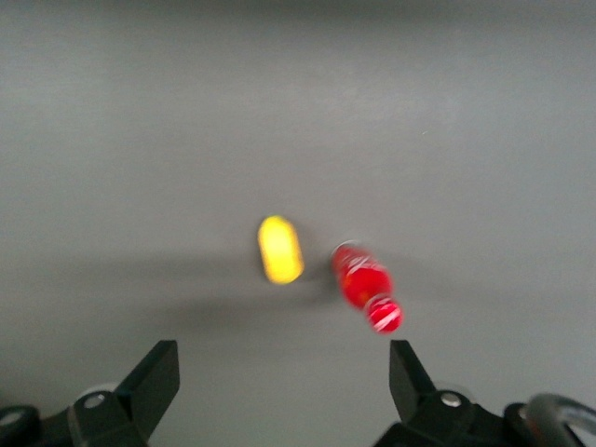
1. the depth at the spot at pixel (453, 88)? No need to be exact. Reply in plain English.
Roughly 45 cm from the viewpoint.
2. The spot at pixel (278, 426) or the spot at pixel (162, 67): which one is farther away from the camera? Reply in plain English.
The spot at pixel (278, 426) is more distant.
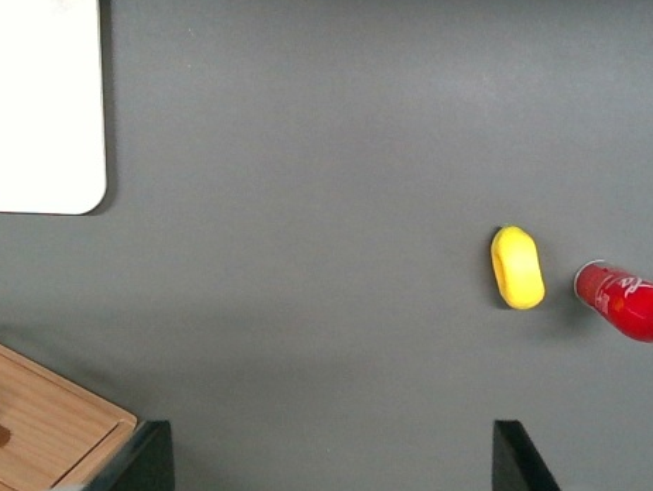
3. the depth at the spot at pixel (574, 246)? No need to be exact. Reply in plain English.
Roughly 56 cm from the viewpoint.
